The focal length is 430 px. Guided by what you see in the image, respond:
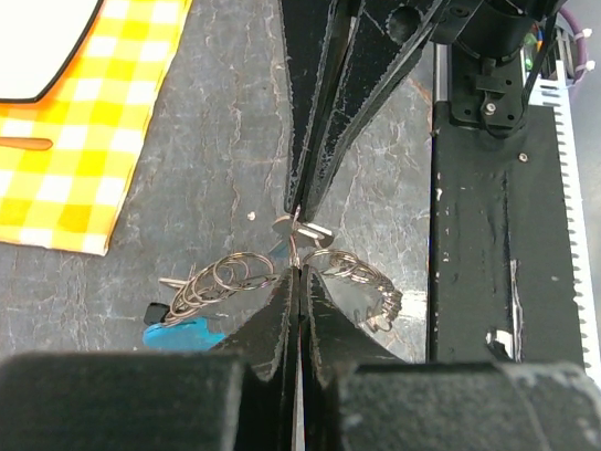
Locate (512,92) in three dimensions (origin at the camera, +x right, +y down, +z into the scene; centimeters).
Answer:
(19.8, -12.5, 40.0)

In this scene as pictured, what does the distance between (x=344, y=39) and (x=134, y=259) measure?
0.930 feet

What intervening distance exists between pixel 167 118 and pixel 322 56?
30.8cm

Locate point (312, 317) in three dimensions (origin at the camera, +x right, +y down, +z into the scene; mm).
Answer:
(3, 21, 101)

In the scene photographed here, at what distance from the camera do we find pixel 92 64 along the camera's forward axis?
40.7 centimetres

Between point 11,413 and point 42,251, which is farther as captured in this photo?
point 42,251

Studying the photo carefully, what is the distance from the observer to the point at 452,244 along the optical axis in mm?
357

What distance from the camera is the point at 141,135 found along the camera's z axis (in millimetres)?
381

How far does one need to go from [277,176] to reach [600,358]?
0.963 feet

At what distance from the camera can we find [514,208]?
368 millimetres

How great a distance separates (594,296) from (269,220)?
0.272 meters

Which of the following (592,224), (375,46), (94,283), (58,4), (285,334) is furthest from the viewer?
(58,4)

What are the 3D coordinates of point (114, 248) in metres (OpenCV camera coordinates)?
(-0.150, 0.018, 0.350)

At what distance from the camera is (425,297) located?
34.3cm

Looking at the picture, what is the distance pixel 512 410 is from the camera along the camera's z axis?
3.1 cm

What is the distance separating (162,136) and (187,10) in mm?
148

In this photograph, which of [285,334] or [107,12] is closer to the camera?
[285,334]

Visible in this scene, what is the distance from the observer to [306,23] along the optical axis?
0.114m

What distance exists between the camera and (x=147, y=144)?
38.5 centimetres

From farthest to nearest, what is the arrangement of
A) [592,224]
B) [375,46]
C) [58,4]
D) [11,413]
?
1. [58,4]
2. [592,224]
3. [375,46]
4. [11,413]

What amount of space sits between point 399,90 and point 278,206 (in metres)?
0.166

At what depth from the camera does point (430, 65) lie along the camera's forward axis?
0.425m
